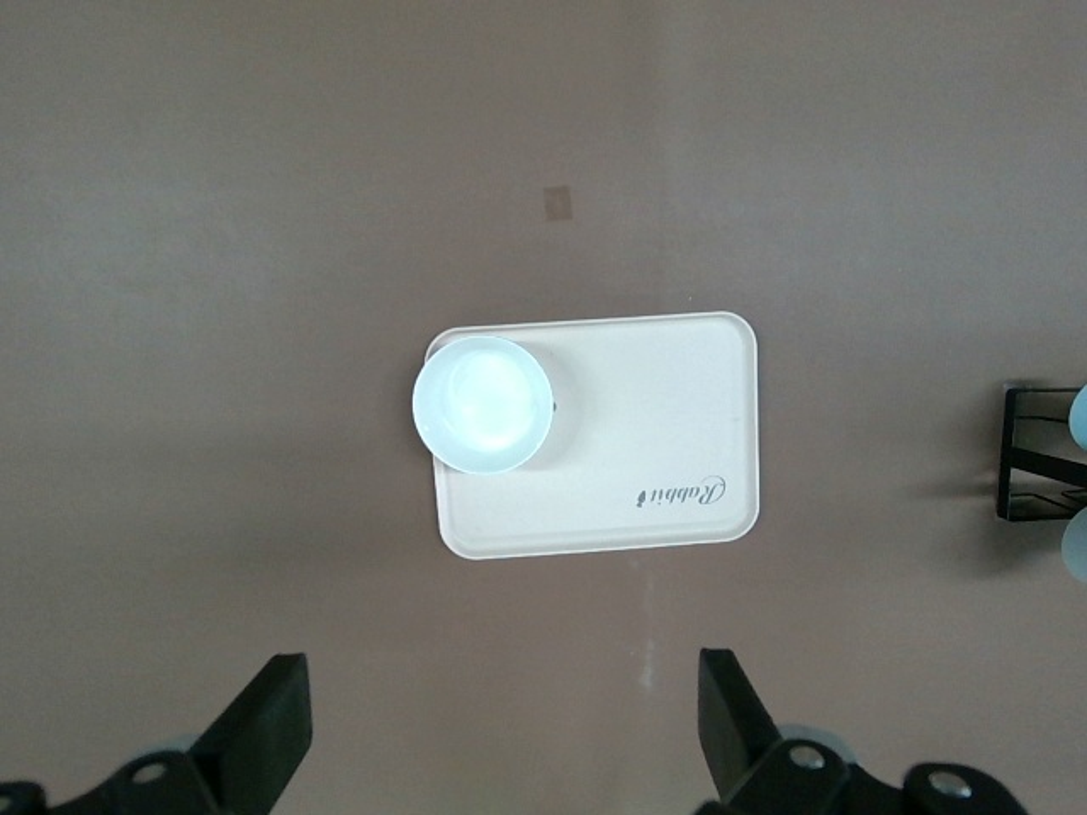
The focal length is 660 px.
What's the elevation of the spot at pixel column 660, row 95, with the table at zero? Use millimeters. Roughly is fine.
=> 0
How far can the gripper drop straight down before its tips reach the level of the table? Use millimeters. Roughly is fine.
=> 455
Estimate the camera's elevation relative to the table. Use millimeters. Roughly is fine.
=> 610
